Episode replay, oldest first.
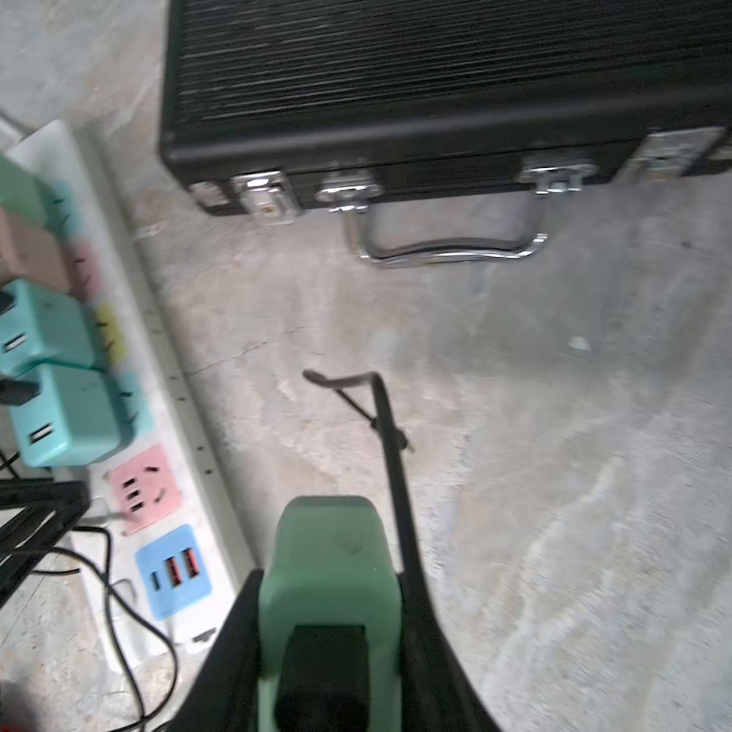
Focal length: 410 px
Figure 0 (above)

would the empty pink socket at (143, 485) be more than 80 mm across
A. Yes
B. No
B
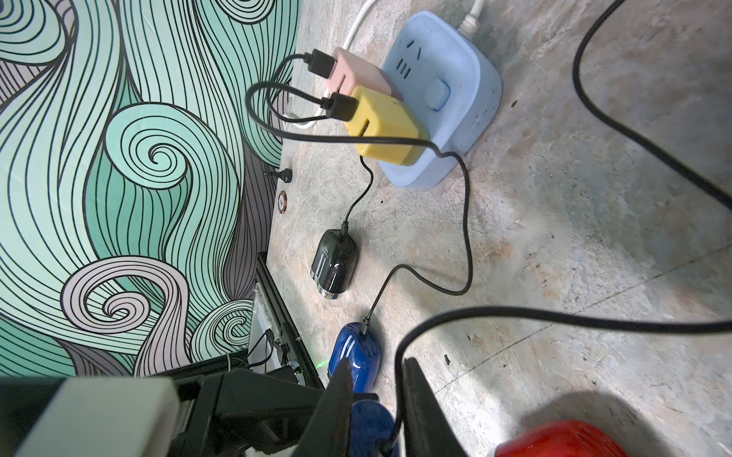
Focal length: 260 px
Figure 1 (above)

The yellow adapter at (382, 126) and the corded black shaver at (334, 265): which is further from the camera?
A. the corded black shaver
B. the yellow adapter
A
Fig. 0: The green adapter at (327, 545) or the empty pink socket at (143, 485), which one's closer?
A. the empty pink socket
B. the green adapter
B
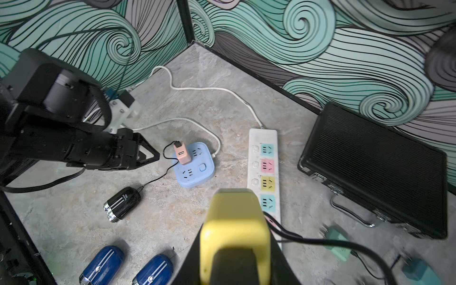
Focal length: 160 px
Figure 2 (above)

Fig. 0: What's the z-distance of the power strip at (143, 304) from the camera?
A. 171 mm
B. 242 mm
B
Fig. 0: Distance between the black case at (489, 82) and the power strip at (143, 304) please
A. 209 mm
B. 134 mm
A
